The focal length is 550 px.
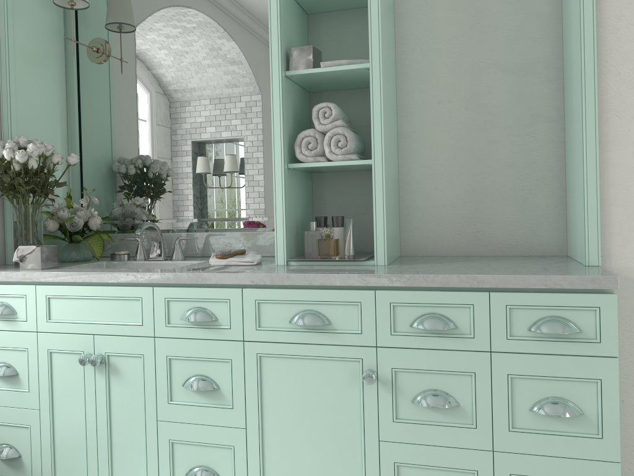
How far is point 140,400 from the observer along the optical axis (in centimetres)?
233

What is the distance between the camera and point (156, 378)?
2300 mm

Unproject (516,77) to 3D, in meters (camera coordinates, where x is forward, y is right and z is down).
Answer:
(2.57, 0.93, -0.64)

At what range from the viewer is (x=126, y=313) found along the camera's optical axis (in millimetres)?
2342

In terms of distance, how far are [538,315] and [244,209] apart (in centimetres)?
161

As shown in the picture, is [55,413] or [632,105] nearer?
[632,105]

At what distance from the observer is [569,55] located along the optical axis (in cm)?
236

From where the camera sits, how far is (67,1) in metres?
3.04

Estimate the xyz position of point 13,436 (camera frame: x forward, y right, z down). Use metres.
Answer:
(2.52, -1.39, 1.02)

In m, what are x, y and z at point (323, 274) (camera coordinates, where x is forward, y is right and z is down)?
(2.09, 0.02, 0.23)

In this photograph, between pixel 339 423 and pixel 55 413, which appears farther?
pixel 55 413

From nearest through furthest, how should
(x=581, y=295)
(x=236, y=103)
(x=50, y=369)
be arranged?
(x=581, y=295) → (x=50, y=369) → (x=236, y=103)

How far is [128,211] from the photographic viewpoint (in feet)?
10.3

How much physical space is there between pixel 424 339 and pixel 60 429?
167cm

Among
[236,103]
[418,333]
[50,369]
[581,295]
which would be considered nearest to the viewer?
[581,295]

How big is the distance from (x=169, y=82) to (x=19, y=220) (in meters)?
1.06

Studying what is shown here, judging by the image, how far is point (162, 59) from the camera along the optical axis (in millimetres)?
3074

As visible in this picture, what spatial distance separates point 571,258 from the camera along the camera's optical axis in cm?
239

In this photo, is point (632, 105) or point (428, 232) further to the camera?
point (428, 232)

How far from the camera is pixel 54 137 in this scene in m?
3.14

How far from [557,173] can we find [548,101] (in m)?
0.34

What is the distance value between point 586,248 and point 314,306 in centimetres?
107

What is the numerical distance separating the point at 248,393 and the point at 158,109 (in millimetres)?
1700
